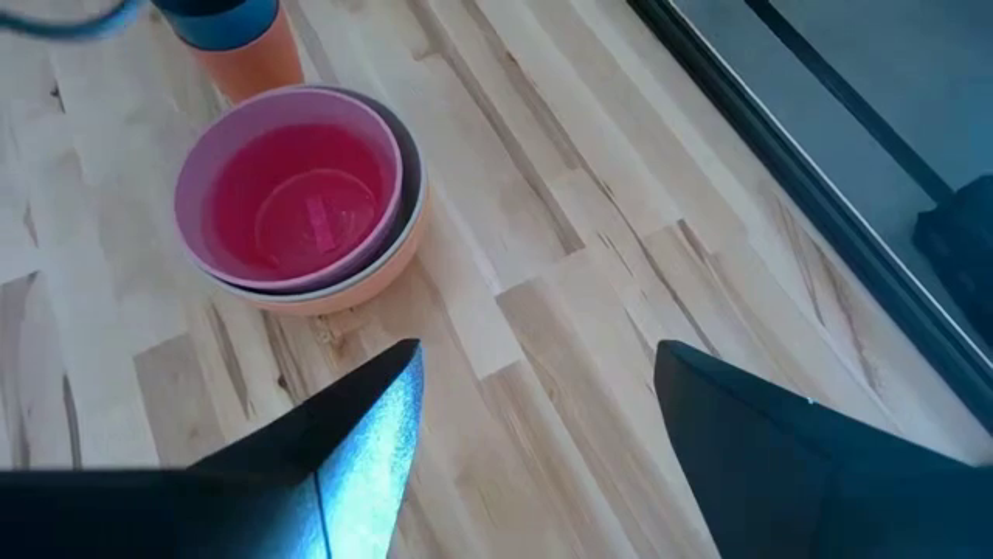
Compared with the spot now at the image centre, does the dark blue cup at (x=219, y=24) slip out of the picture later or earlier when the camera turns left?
later

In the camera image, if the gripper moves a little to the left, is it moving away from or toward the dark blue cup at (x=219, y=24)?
toward

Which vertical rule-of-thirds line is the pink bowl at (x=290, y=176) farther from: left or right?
right

